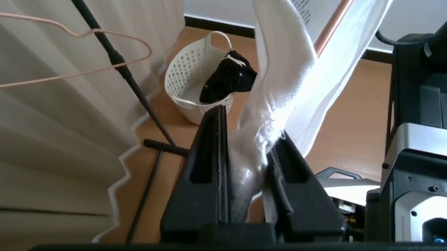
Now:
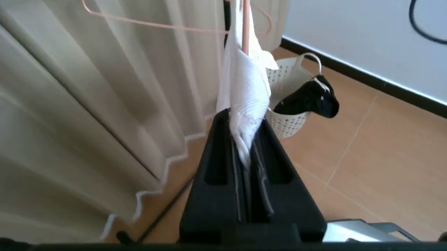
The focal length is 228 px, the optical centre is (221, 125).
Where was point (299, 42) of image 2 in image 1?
[202, 16]
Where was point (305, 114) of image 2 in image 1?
[230, 95]
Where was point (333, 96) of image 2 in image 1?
[250, 68]
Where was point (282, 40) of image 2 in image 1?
[185, 18]
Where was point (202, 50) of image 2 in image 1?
[96, 64]
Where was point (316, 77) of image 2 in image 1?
[228, 53]
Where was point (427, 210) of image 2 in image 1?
[351, 140]
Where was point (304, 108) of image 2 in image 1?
[227, 91]
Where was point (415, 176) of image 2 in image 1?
[337, 115]
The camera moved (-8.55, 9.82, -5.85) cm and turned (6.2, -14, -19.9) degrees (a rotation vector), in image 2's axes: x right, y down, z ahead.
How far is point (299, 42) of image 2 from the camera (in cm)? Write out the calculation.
Same point in image 1: (202, 16)
Lens distortion: small
With the camera's turn undone = (202, 16) rotated by (-6.2, 14, 19.9) degrees = (290, 52)
Disparity in y = 52 - 42 = 10 px
Pixels from centre = 52 - 125 = -73 px
Depth = (focal length · move down - pixels from centre · move ahead) / disparity = (228 · 9.82 - (-73) · (-5.85)) / 10 = (2238.96 - 427.05) / 10 = 1811.91 / 10 = 181.2 cm
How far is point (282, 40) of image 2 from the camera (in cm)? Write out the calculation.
Same point in image 1: (185, 18)
Lens distortion: small
With the camera's turn undone = (185, 18) rotated by (-6.2, 14, 19.9) degrees = (273, 49)
Disparity in x = 273 - 282 = -9 px, too small to triangulate
Estimated depth ≈ 186.9 cm
